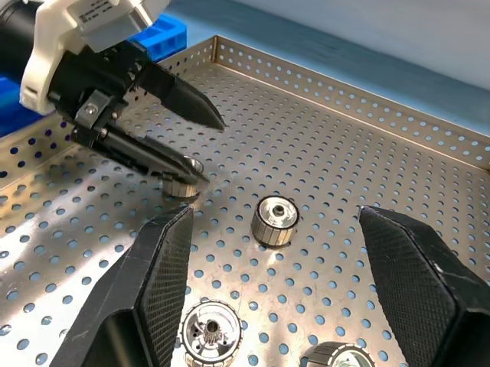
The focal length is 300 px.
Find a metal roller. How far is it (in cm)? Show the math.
Position in the image: (276, 215)
Edges: (268, 245), (282, 196)
Apparent size = √((282 − 268)² + (245 − 196)²) = 51 px
True size ≈ 4.0 cm
Depth = focal length × true size ÷ apparent size = 300 × 4.0 ÷ 51 = 23.5 cm
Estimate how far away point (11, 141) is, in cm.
22.9
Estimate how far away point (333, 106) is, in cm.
40.6
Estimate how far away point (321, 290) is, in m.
0.22
